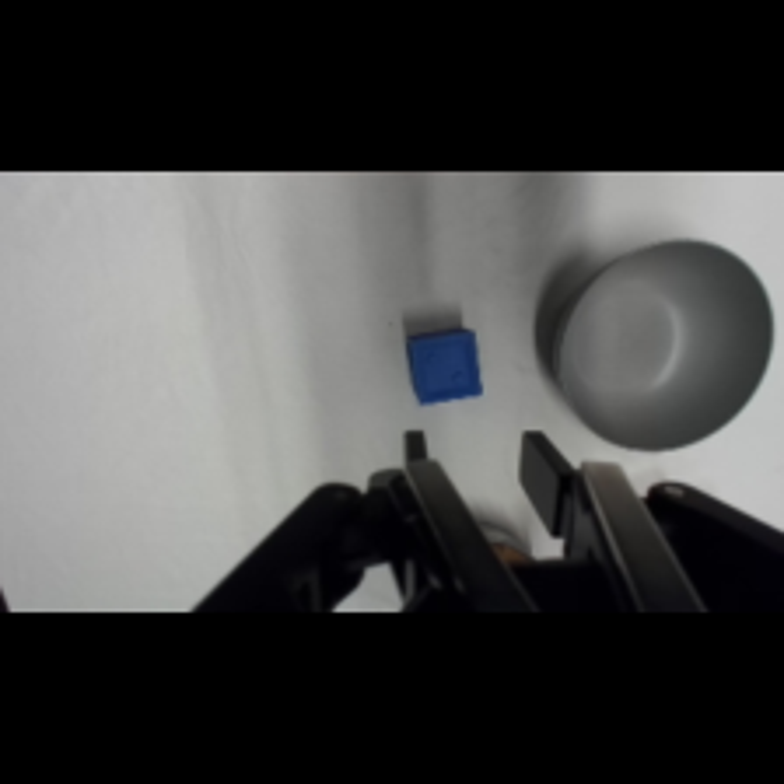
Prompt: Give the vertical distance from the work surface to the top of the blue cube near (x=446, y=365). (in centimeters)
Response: Approximately 5.0 cm.

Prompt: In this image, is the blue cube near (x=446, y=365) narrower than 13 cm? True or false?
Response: True.

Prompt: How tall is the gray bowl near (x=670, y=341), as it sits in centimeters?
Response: Approximately 5.0 cm.

